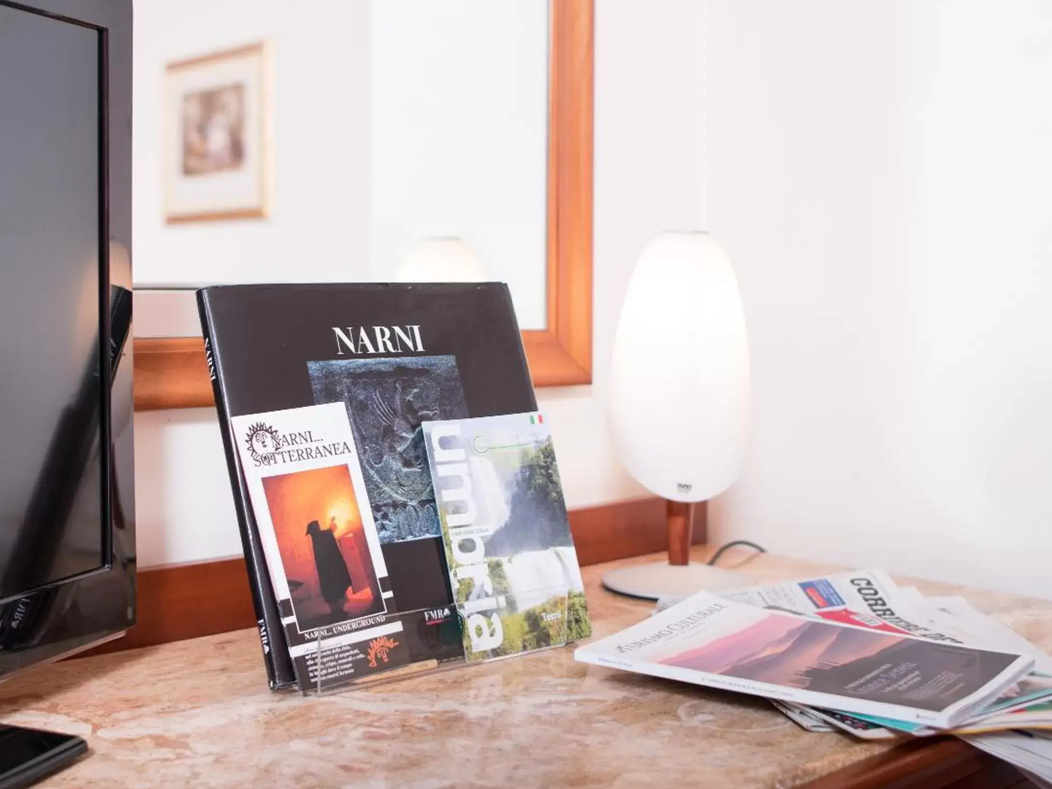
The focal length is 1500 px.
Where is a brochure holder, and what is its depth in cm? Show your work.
Location: (451, 625)
Opposite edges: (295, 666), (586, 611)
Apparent size = √((586 − 295)² + (666 − 611)²) = 296 px
Physical size ≈ 21.7 cm
Distance from the camera = focal length × physical size / apparent size = 1500 × 21.7 / 296 = 110.0 cm
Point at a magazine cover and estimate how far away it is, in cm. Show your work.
Location: (810, 659)
Opposite edges: (577, 650), (1021, 677)
Apparent size = √((1021 − 577)² + (677 − 650)²) = 445 px
Physical size ≈ 31.1 cm
Distance from the camera = focal length × physical size / apparent size = 1500 × 31.1 / 445 = 104.8 cm
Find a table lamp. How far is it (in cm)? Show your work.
Location: (681, 399)
Opposite edges: (675, 593), (684, 232)
Apparent size = √((684 − 675)² + (593 − 232)²) = 361 px
Physical size ≈ 32.4 cm
Distance from the camera = focal length × physical size / apparent size = 1500 × 32.4 / 361 = 134.6 cm
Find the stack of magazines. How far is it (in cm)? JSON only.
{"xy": [880, 671], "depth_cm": 103.2}
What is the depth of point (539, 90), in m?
1.505
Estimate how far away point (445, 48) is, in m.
1.429
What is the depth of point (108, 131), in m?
1.022
